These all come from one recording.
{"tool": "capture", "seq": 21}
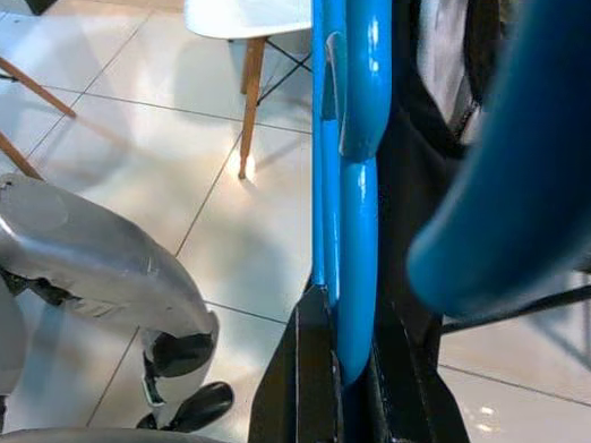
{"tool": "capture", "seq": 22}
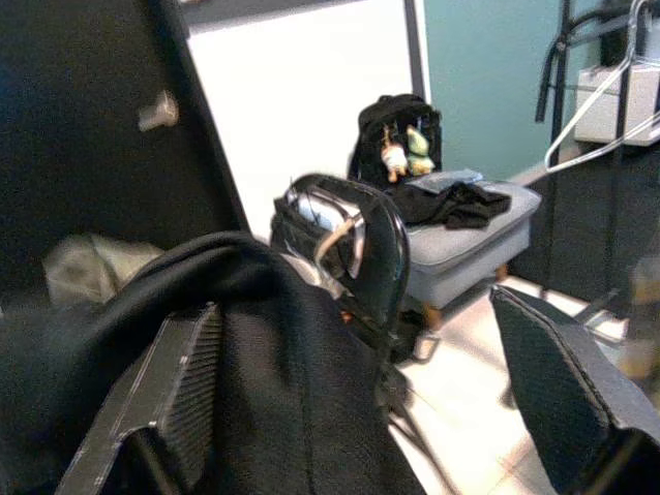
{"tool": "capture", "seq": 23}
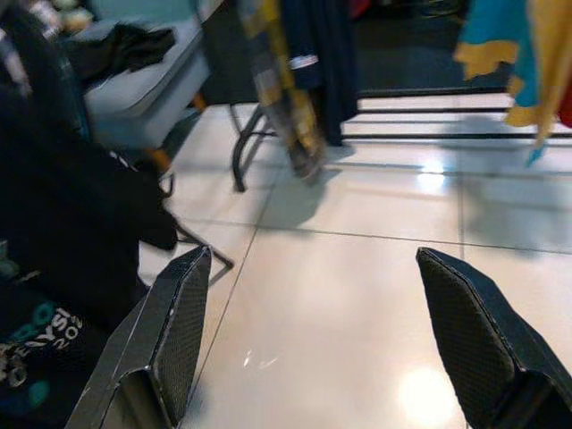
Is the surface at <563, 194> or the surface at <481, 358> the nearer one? The surface at <481, 358>
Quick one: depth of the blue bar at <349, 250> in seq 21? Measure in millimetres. 70 millimeters
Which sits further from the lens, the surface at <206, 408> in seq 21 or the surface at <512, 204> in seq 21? The surface at <206, 408> in seq 21
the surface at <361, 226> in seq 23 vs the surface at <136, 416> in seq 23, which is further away The surface at <361, 226> in seq 23
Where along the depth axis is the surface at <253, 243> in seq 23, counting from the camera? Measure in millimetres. 989 millimeters
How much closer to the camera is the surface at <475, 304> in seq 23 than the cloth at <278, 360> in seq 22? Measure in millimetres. 21 millimeters
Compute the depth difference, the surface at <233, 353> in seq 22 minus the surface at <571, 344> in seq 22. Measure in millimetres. 21 millimeters
